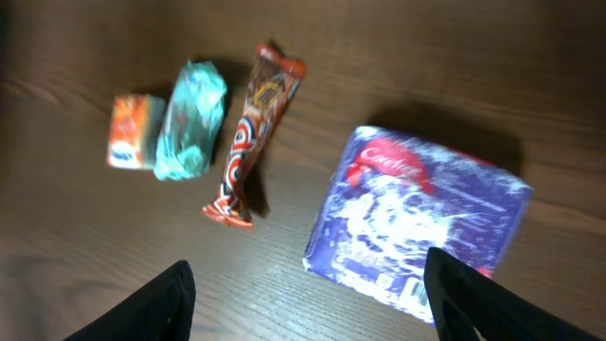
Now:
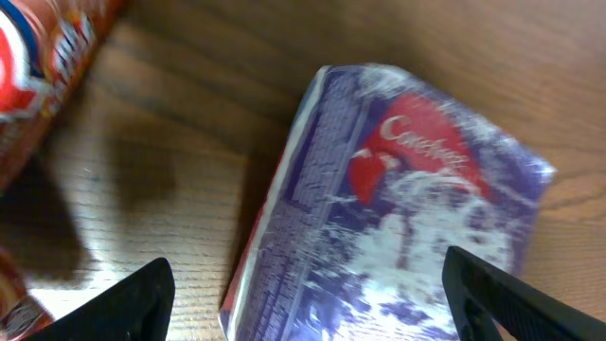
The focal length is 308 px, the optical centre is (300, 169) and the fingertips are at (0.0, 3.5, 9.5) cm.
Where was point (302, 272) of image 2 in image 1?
[325, 213]
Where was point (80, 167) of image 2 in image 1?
[268, 171]
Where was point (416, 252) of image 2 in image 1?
[375, 213]
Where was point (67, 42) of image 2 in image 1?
[263, 126]
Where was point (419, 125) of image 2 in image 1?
[386, 152]
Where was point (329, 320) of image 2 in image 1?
[334, 237]
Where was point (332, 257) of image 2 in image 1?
[335, 208]
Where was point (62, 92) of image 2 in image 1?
[262, 143]
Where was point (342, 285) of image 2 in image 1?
[339, 222]
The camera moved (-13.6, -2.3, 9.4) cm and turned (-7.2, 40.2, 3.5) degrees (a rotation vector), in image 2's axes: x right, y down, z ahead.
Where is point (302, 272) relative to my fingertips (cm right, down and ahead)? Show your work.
Same point in image 1: (325, 213)
Lens distortion: small
Without the rotation = (325, 213) rotated by (7.2, -40.2, -3.5) degrees = (83, 183)
Shift in x = 83 - 302 = -219 px
Pixels from centre = 83 - 300 = -217 px
Depth = (focal length · move right - pixels from centre · move ahead) / shift = (308 · (-13.6) - (-217) · 9.4) / (-219) = (-4188.8 - (-2039.8)) / (-219) = -2149 / (-219) = 9.8 cm
Right of the camera = (x - centre x) · depth / focal length = (302 - 300) · 9.8 / 308 = 0.1 cm
Down from the camera = (y - centre y) · depth / focal length = (272 - 169) · 9.8 / 308 = 3.3 cm
Offset = (right, down, depth) - fingertips = (0.1, 3.3, 9.8) - (0.0, 3.5, 9.5) = (0.1, -0.2, 0.3) cm
If I closed now, would that point be between the fingertips? yes
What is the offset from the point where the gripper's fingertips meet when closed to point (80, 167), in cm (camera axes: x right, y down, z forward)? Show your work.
Same point in image 1: (268, 171)
Lens distortion: small
Without the rotation = (268, 171) rotated by (7.2, -40.2, -3.5) degrees = (-24, 134)
Shift in x = -24 - 80 = -104 px
Pixels from centre = -24 - 300 = -324 px
Depth = (focal length · move right - pixels from centre · move ahead) / shift = (308 · (-13.6) - (-324) · 9.4) / (-104) = (-4188.8 - (-3045.6)) / (-104) = -1143.2 / (-104) = 11.0 cm
Right of the camera = (x - centre x) · depth / focal length = (80 - 300) · 11.0 / 308 = -7.9 cm
Down from the camera = (y - centre y) · depth / focal length = (167 - 169) · 11.0 / 308 = -0.1 cm
Offset = (right, down, depth) - fingertips = (-7.9, -0.1, 11.0) - (0.0, 3.5, 9.5) = (-7.9, -3.6, 1.5) cm
If I closed now, would that point be between the fingertips? no
